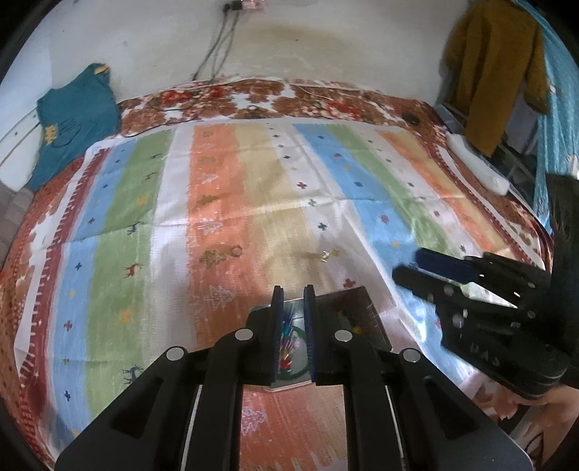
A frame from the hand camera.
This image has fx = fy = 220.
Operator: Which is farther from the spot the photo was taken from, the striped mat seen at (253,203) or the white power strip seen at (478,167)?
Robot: the white power strip
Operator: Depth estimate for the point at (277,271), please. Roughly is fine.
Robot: 327 mm
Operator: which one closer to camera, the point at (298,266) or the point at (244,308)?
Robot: the point at (244,308)
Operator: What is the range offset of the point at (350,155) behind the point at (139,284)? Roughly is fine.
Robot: 312 mm
